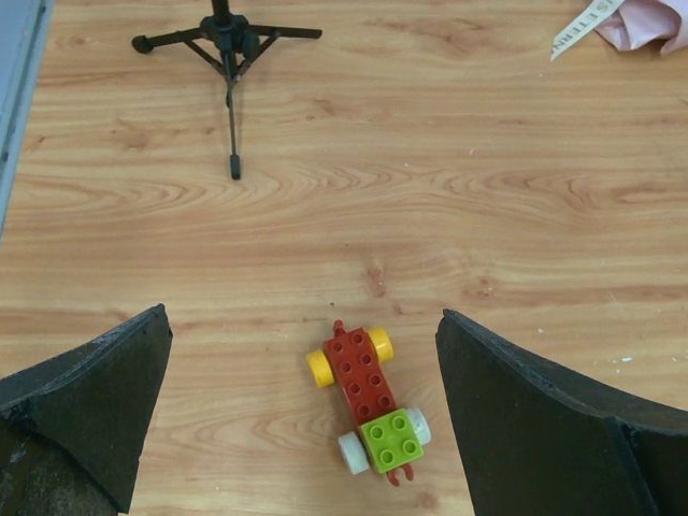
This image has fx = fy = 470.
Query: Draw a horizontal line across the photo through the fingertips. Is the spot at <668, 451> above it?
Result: No.
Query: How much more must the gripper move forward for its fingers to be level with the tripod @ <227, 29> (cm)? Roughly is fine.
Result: Estimated 32 centimetres.
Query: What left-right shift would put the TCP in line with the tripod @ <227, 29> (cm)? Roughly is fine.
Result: 7 centimetres left or so.
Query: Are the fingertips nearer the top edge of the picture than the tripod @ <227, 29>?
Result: No.
